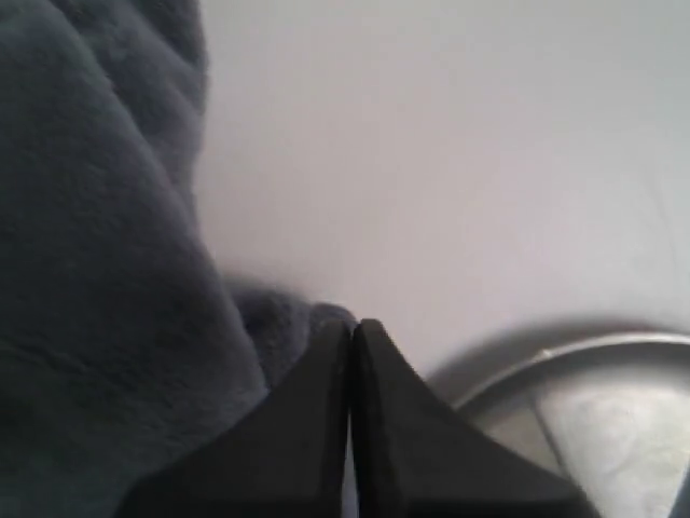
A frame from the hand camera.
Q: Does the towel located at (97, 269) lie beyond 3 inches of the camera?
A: yep
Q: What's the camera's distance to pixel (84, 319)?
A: roughly 5.6 inches
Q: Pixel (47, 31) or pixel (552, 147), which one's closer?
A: pixel (47, 31)
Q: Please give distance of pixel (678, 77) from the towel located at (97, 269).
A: roughly 9.2 inches
